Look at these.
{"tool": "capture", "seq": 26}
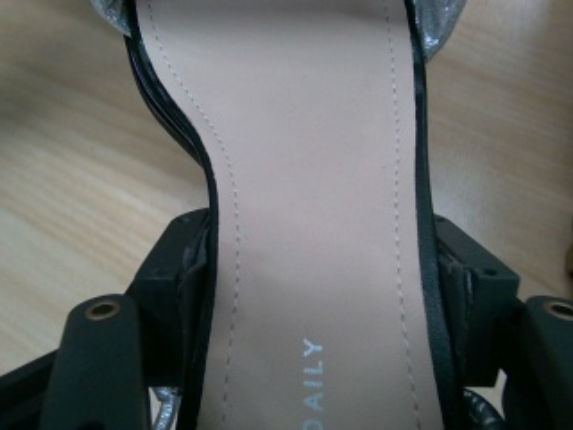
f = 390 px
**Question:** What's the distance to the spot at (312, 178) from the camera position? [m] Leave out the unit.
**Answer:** 0.080

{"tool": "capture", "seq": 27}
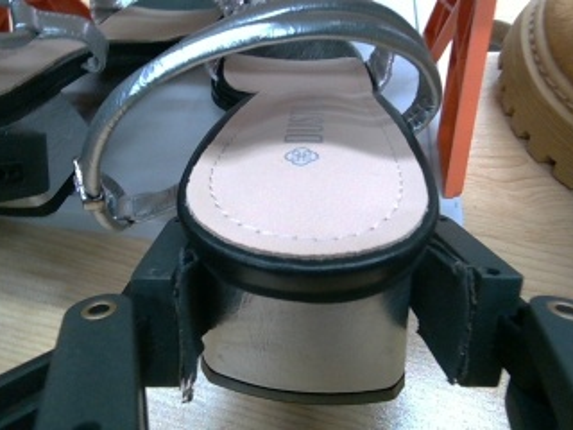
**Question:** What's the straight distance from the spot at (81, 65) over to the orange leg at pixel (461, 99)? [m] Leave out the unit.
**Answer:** 0.152

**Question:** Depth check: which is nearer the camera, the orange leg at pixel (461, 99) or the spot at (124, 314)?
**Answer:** spot at (124, 314)

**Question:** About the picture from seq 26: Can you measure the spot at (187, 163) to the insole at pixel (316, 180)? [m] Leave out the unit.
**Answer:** 0.122

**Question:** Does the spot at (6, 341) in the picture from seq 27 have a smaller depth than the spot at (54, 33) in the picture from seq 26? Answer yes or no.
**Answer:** yes

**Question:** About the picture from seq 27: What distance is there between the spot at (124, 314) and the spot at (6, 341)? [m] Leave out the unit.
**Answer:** 0.114

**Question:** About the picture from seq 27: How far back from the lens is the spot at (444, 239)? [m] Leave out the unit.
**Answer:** 0.083

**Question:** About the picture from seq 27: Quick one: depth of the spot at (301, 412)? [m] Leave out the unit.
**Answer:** 0.122

